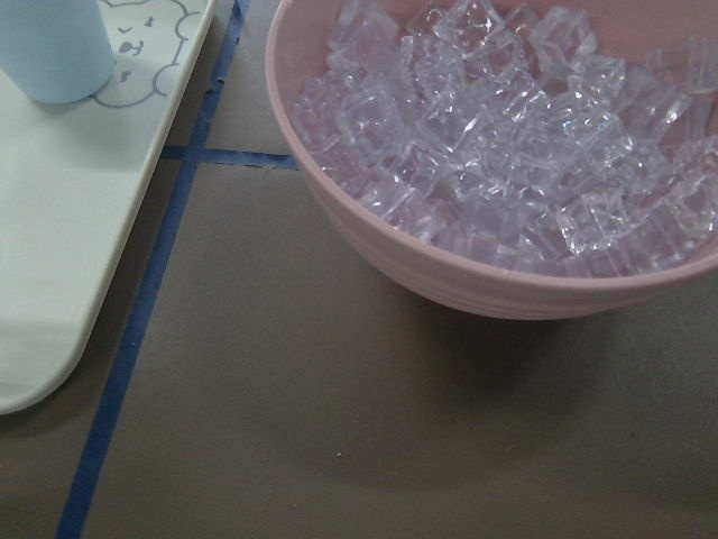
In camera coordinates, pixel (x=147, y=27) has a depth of thirty-four centimetres.
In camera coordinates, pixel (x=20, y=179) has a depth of twenty-eight centimetres.
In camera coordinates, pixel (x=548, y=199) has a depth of twenty-one centimetres.
